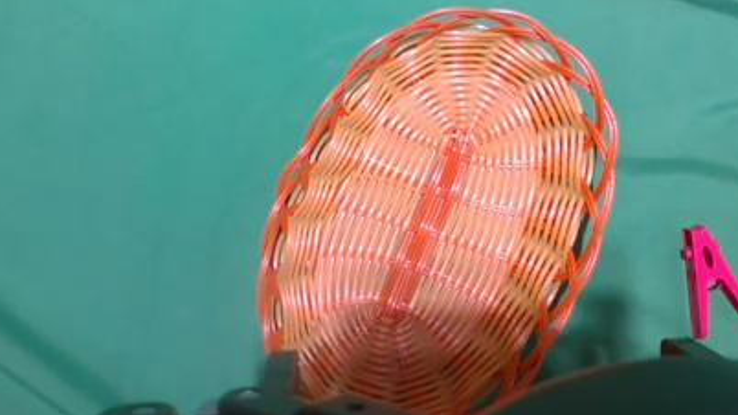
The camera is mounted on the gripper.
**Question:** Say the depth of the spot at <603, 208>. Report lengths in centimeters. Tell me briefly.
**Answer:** 39.2 centimetres or so.

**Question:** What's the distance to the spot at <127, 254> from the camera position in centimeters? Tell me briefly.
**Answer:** Maybe 42.6 centimetres.

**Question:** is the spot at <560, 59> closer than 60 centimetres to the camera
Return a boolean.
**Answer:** true

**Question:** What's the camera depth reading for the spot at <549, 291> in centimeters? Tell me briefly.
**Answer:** About 40.7 centimetres from the camera.

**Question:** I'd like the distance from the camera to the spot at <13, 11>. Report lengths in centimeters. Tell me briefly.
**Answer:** That's 41.9 centimetres.

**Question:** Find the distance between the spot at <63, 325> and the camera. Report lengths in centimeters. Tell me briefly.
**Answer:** Roughly 42.6 centimetres.

